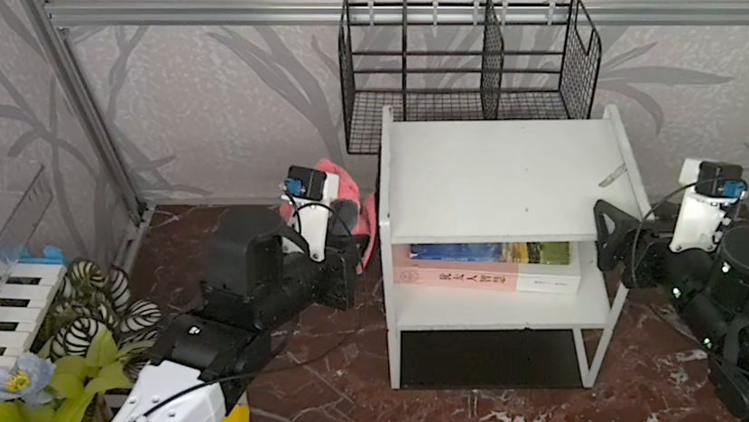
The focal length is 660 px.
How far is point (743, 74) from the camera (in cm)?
108.1
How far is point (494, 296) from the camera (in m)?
0.875
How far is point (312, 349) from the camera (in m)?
1.040
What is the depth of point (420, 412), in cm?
96.9
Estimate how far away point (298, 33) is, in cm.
101.3
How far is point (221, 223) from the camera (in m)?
0.579
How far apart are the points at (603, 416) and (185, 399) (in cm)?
64.9
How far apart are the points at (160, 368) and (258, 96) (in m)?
0.679
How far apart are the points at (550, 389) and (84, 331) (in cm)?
63.3
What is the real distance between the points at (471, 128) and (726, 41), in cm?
48.7
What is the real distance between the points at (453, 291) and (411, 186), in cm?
17.8
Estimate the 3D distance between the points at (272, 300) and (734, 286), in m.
0.410
